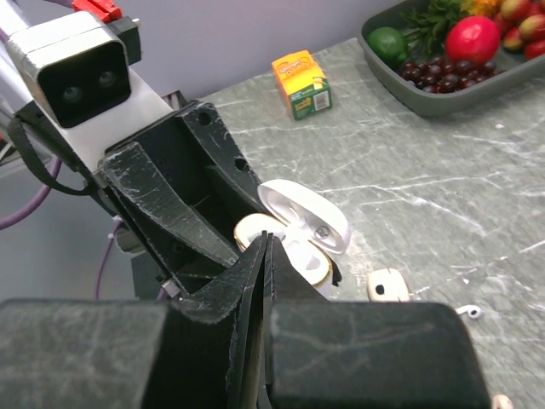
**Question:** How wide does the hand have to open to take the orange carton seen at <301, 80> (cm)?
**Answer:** 7.6 centimetres

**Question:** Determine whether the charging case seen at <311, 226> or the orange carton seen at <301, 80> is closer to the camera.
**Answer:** the charging case

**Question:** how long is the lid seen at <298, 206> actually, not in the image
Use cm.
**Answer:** 5.0 centimetres

